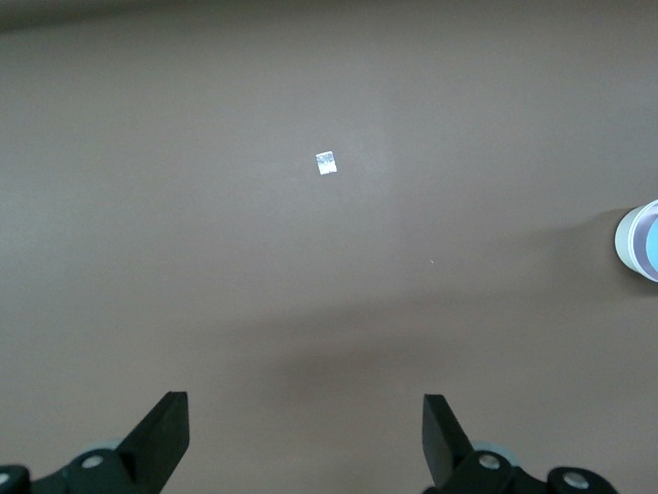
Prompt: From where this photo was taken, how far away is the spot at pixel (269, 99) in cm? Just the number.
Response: 56.6

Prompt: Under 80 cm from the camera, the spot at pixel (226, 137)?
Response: Yes

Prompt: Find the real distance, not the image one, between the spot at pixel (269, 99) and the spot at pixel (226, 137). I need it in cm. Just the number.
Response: 8.2

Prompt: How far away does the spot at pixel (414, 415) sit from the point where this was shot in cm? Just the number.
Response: 59.7

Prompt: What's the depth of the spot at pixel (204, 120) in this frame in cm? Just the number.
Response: 56.9

